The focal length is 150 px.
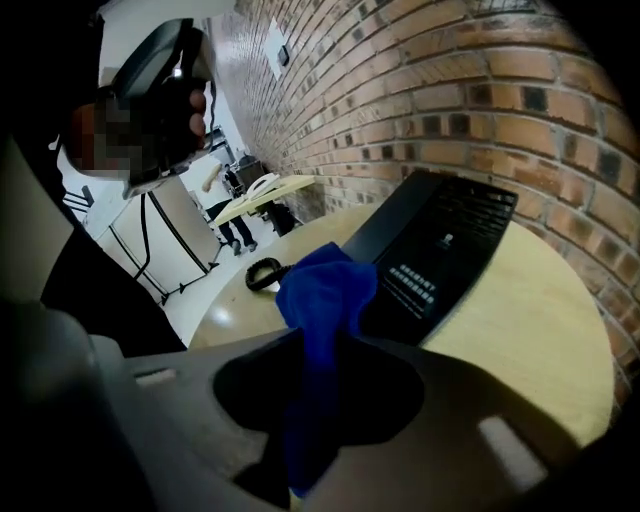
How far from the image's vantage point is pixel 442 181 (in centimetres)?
12.3

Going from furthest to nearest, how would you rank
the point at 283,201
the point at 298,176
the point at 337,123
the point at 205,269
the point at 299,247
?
the point at 283,201, the point at 205,269, the point at 298,176, the point at 337,123, the point at 299,247

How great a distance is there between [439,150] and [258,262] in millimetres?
457

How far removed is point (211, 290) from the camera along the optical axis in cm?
154.8

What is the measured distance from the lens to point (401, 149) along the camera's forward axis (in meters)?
0.334

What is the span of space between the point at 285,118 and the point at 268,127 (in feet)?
1.983

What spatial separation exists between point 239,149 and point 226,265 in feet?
15.662

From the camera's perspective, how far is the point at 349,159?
54.7 cm

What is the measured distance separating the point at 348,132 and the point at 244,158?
3.711 m

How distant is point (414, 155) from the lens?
31.1 cm

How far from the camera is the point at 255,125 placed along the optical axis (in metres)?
1.590

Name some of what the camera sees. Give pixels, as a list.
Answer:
- phone (160, 85)
- blue cloth (325, 291)

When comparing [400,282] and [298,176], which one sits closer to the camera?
[400,282]

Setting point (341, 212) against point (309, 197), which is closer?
point (341, 212)

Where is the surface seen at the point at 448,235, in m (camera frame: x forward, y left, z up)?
(0.099, -0.102, 0.016)

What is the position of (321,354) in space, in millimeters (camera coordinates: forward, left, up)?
(94, 0, -69)

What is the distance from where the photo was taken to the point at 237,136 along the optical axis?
4.011 m

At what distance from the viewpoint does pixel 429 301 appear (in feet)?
0.286
